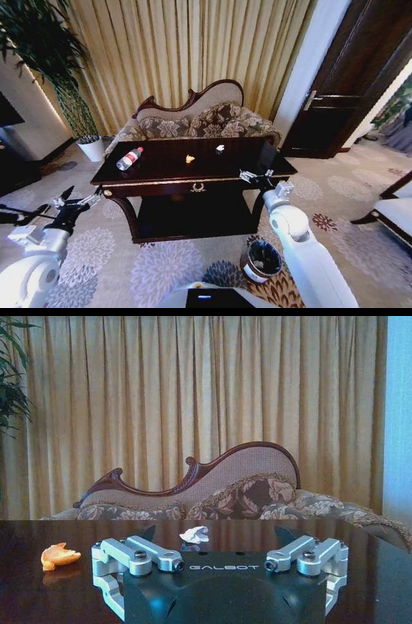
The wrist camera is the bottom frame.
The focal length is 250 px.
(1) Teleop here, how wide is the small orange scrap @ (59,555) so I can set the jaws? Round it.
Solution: 2 in.
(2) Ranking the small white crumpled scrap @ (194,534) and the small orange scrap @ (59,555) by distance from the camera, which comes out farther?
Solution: The small white crumpled scrap.
